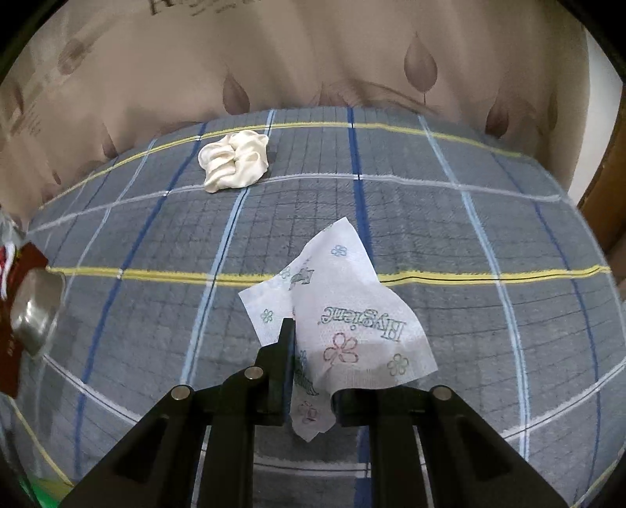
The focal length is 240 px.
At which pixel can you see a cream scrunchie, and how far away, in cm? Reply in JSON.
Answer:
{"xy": [235, 162], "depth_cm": 20.4}

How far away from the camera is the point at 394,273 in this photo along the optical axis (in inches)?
5.79

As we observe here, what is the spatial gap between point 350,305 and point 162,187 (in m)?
0.258

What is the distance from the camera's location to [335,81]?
0.842 ft

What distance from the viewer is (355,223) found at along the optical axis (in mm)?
173

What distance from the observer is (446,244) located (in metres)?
0.158

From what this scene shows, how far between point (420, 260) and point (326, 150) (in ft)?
0.513

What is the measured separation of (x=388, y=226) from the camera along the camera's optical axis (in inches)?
6.72

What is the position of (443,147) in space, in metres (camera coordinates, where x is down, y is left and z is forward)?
(-0.144, -0.160, 0.237)

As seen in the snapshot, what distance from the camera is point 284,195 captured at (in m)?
0.198

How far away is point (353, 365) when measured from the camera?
0.255 ft

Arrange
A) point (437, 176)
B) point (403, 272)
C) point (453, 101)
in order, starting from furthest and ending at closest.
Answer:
1. point (453, 101)
2. point (437, 176)
3. point (403, 272)

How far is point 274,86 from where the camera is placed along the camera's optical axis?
25.8 centimetres

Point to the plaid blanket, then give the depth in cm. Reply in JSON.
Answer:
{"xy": [489, 242], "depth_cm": 15.5}

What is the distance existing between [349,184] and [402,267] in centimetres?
9.3

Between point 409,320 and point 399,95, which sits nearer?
point 409,320

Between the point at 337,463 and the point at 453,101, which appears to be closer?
the point at 337,463

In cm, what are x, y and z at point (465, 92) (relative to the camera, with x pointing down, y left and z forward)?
(-25.8, -22.8, 23.3)

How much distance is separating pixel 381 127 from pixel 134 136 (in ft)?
1.340
